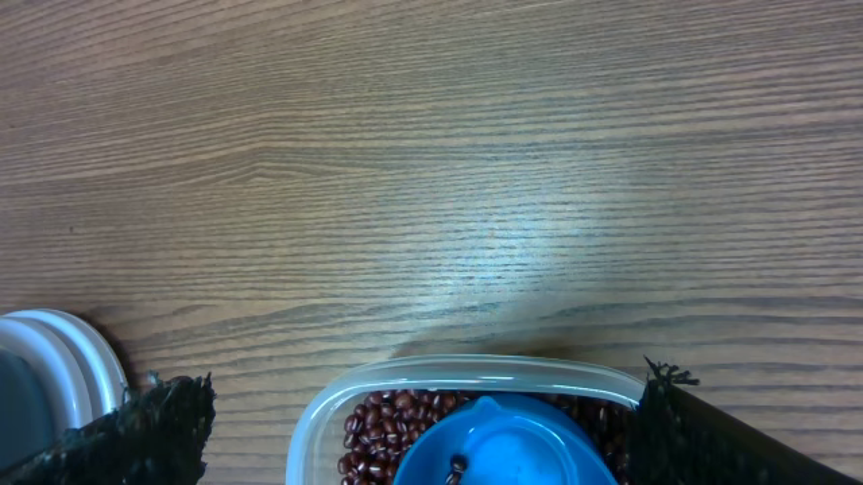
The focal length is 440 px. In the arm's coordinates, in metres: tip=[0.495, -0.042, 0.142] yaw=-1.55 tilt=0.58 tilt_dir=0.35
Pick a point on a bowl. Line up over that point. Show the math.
Bowl: at (468, 372)
Going straight down, the gripper lands at: (469, 354)
Error right in the picture ≈ 0.000 m
Error up in the picture ≈ -0.006 m
Picture right, in the arm's axes = (cos(yaw), sin(yaw)) = (cos(-1.55), sin(-1.55)) = (0.021, -1.000)
Picture up, in the arm's axes = (-sin(yaw), cos(yaw)) = (1.000, 0.021)
Move = error right × picture right + error up × picture up = 0.000 × (0.021, -1.000) + (-0.006) × (1.000, 0.021) = (-0.006, 0.000) m
Target = tip + move = (0.495, -0.042) + (-0.006, 0.000) = (0.489, -0.042) m
Length of the move = √((-0.006)² + 0.000²) = 0.006 m
Lined up already (within 0.02 m)? 0.006 < 0.02, so yes
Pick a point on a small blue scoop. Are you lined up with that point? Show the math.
Small blue scoop: at (526, 446)
Going straight down, the gripper lands at: (469, 354)
Error right in the picture ≈ 0.020 m
Error up in the picture ≈ -0.035 m
Picture right, in the arm's axes = (cos(yaw), sin(yaw)) = (cos(-1.55), sin(-1.55)) = (0.021, -1.000)
Picture up, in the arm's axes = (-sin(yaw), cos(yaw)) = (1.000, 0.021)
Move = error right × picture right + error up × picture up = 0.020 × (0.021, -1.000) + (-0.035) × (1.000, 0.021) = (-0.035, -0.021) m
Target = tip + move = (0.495, -0.042) + (-0.035, -0.021) = (0.460, -0.063) m
Length of the move = √((-0.035)² + (-0.021)²) = 0.041 m
Lined up (within 0.02 m)? 0.041 ≥ 0.02, so no
